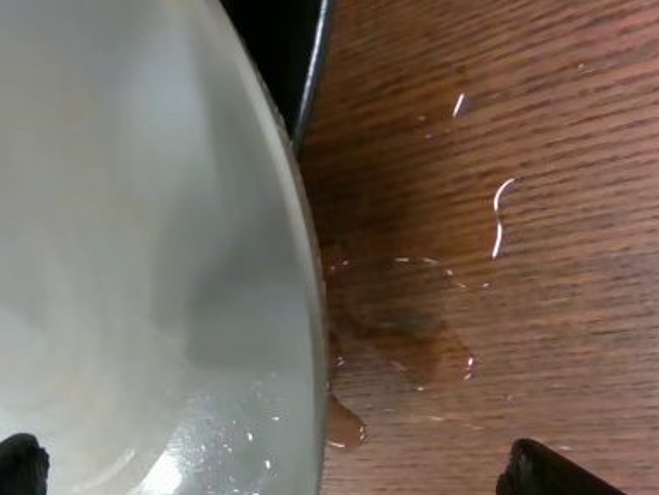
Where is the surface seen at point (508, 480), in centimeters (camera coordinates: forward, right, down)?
(9.7, 3.0, 4.0)

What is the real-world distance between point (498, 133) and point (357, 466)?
84 millimetres

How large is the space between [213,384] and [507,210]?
69 mm

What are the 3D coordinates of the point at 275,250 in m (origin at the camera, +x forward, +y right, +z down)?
(0.105, -0.010, 0.001)

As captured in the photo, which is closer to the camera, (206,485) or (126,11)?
(126,11)

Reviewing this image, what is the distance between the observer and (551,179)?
0.103m

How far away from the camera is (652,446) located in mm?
115

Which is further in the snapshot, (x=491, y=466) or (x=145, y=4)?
(x=491, y=466)

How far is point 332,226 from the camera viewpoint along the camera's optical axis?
11.7cm

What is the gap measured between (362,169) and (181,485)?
0.084 meters

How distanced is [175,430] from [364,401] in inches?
1.73

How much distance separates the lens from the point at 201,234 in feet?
0.358

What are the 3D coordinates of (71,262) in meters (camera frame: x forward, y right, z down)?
(0.121, -0.059, 0.003)

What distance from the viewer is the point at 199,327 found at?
4.54 inches

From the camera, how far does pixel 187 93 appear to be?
101 millimetres

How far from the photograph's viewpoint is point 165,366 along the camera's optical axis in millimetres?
121

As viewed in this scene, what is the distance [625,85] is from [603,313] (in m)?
0.041

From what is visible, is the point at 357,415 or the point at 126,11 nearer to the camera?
the point at 126,11

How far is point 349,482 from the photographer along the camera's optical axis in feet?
0.452

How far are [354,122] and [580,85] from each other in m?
0.039

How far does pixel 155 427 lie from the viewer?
126 mm
